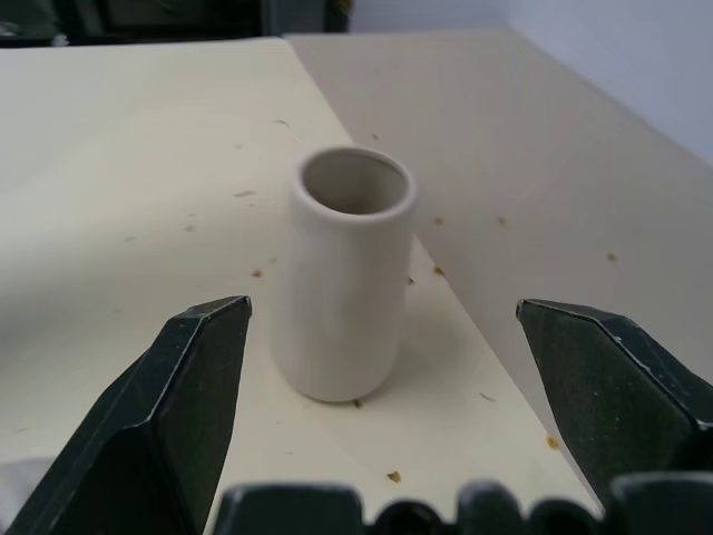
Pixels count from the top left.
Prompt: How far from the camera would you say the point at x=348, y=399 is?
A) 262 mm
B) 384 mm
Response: A

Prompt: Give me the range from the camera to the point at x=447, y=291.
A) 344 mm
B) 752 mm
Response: A

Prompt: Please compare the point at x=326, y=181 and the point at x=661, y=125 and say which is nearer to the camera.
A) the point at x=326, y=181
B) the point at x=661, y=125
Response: A

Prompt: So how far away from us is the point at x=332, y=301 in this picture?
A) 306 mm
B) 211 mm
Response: B

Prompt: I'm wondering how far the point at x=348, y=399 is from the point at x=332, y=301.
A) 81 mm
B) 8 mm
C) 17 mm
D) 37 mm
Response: A

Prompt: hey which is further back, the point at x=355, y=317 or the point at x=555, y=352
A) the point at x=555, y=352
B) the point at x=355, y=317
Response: B

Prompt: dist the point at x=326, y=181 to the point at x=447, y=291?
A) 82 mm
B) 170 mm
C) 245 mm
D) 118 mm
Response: B

